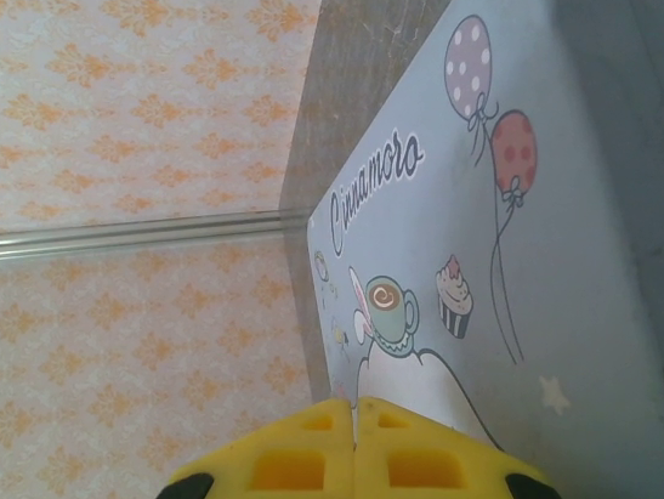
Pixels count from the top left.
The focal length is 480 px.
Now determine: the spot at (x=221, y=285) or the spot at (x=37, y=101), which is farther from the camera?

The spot at (x=221, y=285)

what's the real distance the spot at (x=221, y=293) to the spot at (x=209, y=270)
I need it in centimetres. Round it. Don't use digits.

Four centimetres

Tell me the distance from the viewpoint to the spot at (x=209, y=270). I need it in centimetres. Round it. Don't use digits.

Eighty centimetres

